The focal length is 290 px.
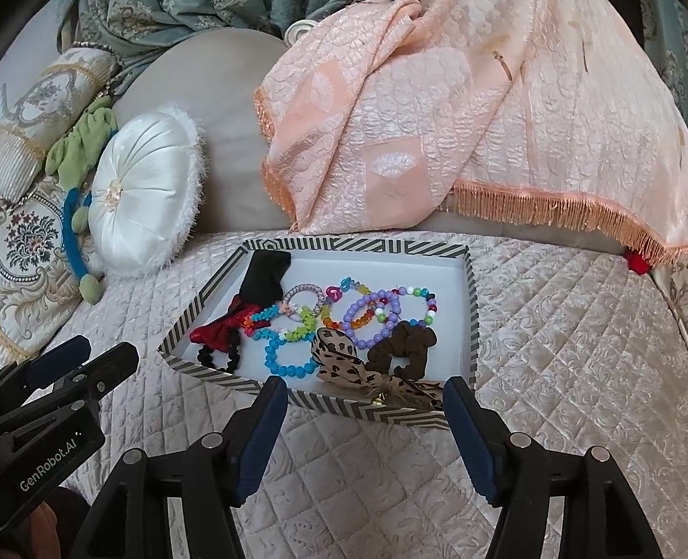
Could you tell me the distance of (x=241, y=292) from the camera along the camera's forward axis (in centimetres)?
34.0

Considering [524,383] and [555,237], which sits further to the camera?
[555,237]

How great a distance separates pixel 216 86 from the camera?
1.522 ft

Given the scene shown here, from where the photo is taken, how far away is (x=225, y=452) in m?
0.069

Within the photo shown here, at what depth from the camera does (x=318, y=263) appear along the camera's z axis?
415 millimetres

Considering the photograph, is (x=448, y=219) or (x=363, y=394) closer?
(x=363, y=394)

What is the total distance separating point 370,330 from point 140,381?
0.992 feet

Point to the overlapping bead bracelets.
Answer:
[368,314]

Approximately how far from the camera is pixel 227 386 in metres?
0.267

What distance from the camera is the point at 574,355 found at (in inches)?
8.93

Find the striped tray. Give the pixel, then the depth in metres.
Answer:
(472,302), 0.277 metres

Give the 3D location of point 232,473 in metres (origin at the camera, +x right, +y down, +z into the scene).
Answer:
(-0.032, 0.052, 0.063)

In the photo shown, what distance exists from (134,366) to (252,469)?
0.360ft

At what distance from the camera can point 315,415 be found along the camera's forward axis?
0.236 meters

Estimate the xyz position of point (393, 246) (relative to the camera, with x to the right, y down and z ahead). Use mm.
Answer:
(64, -44, 375)

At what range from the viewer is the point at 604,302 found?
0.885 ft

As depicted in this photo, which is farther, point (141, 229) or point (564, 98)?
point (141, 229)

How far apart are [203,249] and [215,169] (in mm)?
172

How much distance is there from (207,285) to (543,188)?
487 millimetres
